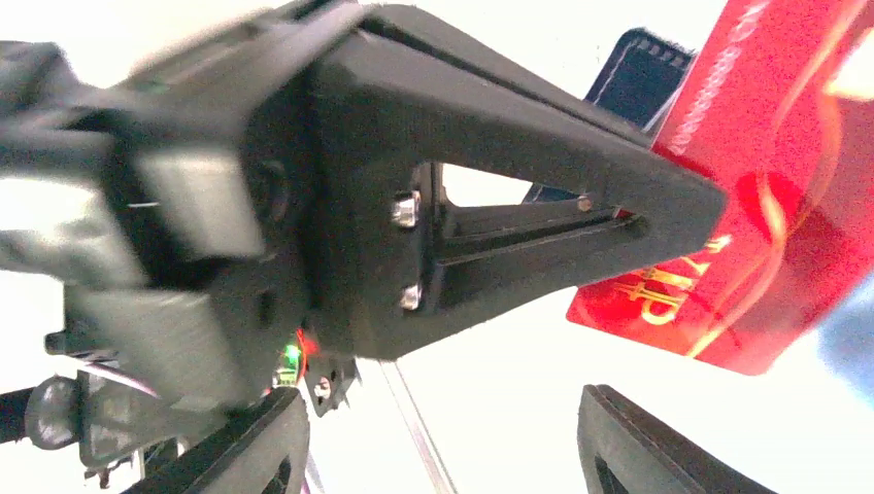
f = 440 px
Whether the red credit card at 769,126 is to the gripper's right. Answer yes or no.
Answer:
yes
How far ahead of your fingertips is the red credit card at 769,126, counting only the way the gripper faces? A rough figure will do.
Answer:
The red credit card at 769,126 is 1 cm ahead.
